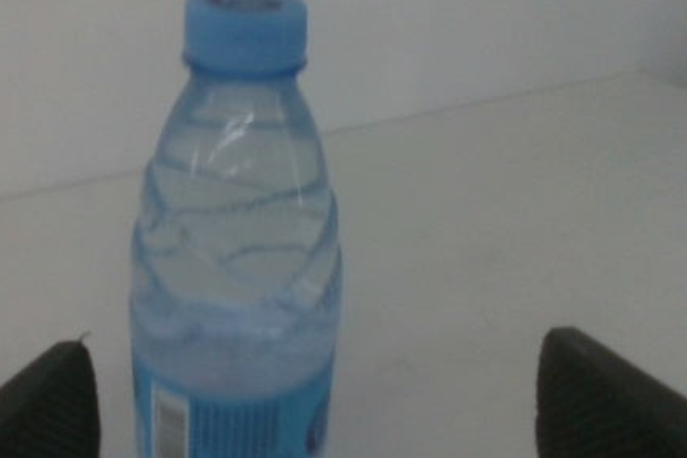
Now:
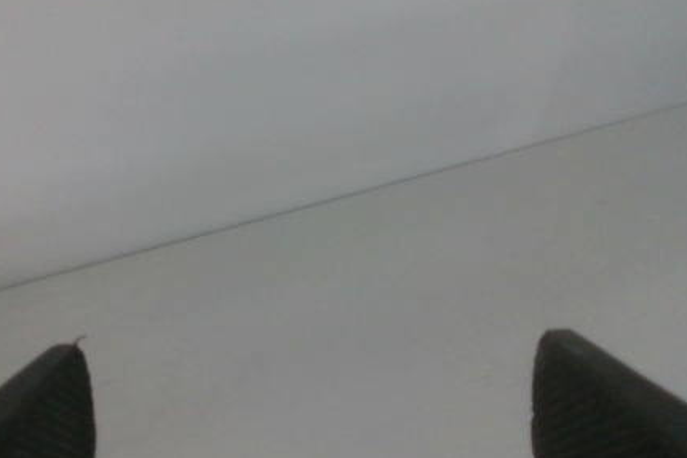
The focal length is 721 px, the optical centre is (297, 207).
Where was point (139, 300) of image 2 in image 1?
out of view
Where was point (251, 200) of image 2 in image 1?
[16, 144]
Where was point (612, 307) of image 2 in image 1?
[565, 262]
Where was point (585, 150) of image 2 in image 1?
[484, 115]
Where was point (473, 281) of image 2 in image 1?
[363, 241]
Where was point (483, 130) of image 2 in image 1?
[356, 73]
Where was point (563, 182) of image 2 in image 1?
[464, 142]
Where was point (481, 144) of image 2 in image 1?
[355, 97]
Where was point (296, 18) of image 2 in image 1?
out of view
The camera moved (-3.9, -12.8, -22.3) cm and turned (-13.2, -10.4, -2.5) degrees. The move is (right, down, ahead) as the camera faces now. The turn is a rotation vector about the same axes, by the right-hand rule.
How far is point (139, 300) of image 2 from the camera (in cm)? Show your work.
Same point in image 1: out of view, so can't triangulate
Estimated depth ≈ 58.5 cm
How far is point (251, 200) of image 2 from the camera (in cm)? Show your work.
Same point in image 1: (16, 144)
Lens distortion: small
With the camera's turn undone = (16, 144) rotated by (13.2, 10.4, 2.5) degrees = (156, -32)
Shift in y = -32 − 200 = -232 px
Pixels from centre = -32 − 207 = -239 px
Depth = (focal length × move down − pixels from centre × move ahead) / shift = (721 × (-12.8) − (-239) × (-22.3)) / (-232) = (-9228.8 − 5329.7) / (-232) = -14558.5 / (-232) = 62.8 cm
